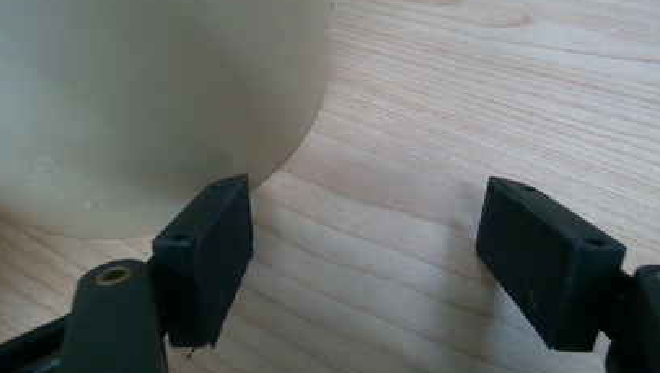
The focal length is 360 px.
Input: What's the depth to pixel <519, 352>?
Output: 9.2 cm
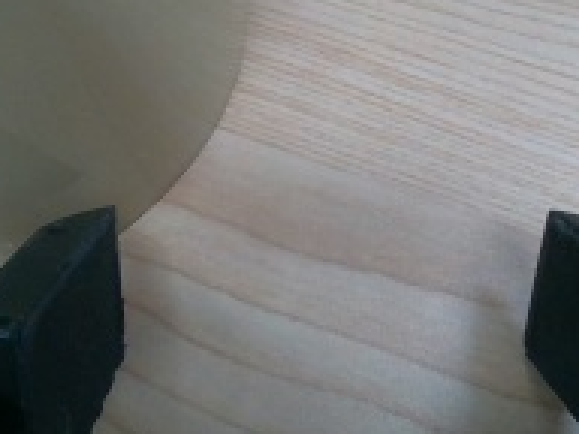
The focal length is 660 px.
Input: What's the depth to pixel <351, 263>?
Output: 11.4 cm
